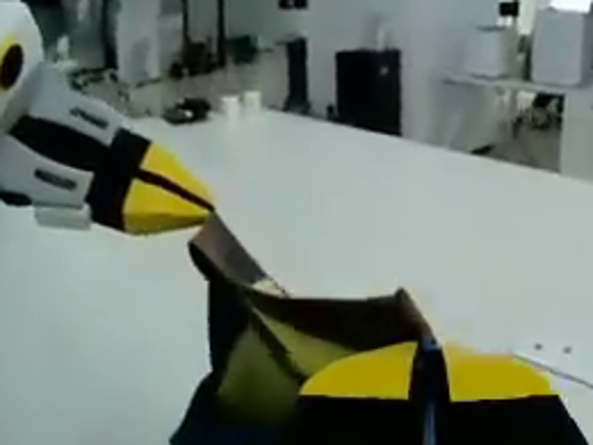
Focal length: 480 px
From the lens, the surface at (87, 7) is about 19 ft away.
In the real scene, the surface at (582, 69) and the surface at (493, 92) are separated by 4 ft, point to point.
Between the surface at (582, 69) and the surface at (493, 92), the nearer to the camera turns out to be the surface at (582, 69).
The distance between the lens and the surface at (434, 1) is 9 ft.
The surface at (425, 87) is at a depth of 9 ft.
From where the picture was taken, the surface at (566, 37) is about 7 ft away.
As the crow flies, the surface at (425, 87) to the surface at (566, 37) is 3 ft.
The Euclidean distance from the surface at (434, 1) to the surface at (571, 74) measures 3 ft.
